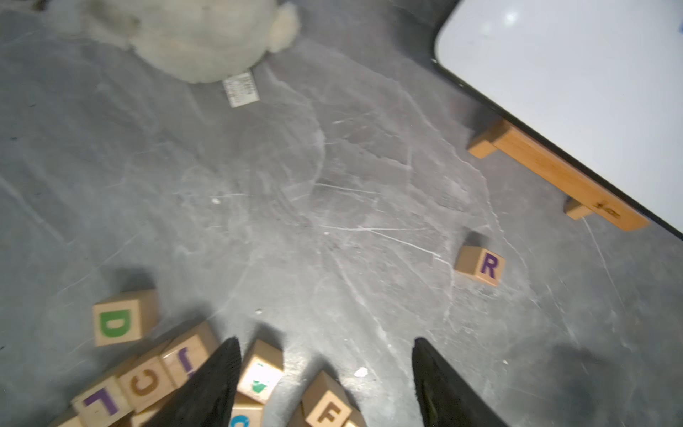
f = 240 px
Give the fingertip-relative position of the plush toy at (202, 40), gripper frame. Give it in meters. Use signs: + is right and down and forward.
(-0.09, -0.11, +0.14)

Calculate the end-effector-frame translation, excluding approach, that aligns the gripper with the whiteboard at (577, 66). Give it in meters. Positive means right and down.
(+0.20, -0.10)

Compute the distance along the gripper's forward axis from the finger tips to the whiteboard at (577, 66). Give it in meters.
0.16

